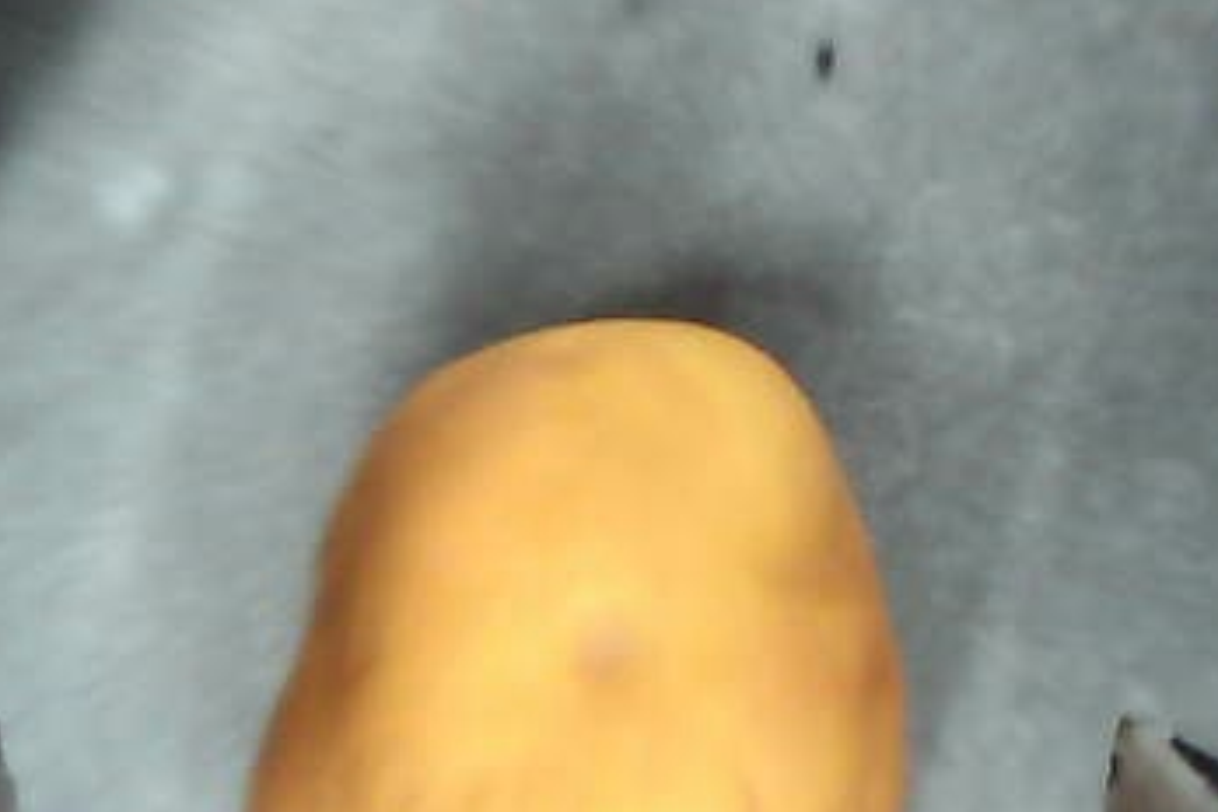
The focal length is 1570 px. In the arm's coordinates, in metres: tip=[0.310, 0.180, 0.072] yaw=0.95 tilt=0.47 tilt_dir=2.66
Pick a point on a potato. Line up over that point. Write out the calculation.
Potato: at (582, 775)
Spot straight below the gripper: (565, 758)
Gap right in the picture ≈ 0.002 m
Gap up in the picture ≈ -0.001 m
Picture right, in the arm's axes = (cos(yaw), sin(yaw)) = (cos(0.95), sin(0.95)) = (0.582, 0.813)
Picture up, in the arm's axes = (-sin(yaw), cos(yaw)) = (-0.813, 0.582)
Move = gap right × picture right + gap up × picture up = 0.002 × (0.582, 0.813) + (-0.001) × (-0.813, 0.582) = (0.002, 0.001) m
New position = tip + move = (0.310, 0.180) + (0.002, 0.001) = (0.312, 0.181) m
Length of the move = √(0.002² + 0.001²) = 0.002 m
Lined up to begin with (within 0.02 m)? 0.002 < 0.02, so yes
